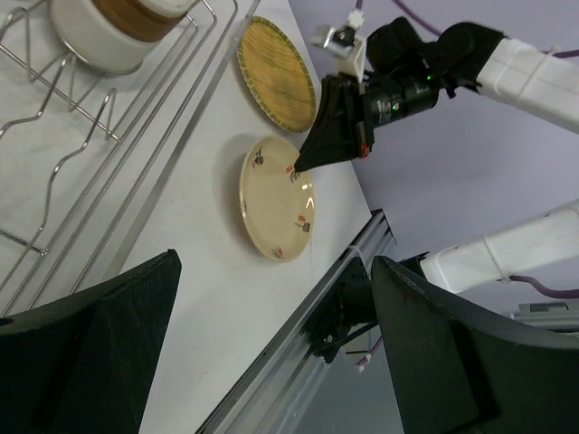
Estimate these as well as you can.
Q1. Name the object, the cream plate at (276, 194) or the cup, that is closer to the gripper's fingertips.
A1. the cup

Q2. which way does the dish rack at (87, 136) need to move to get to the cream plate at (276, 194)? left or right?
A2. right

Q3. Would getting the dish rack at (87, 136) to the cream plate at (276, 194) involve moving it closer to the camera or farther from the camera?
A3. farther

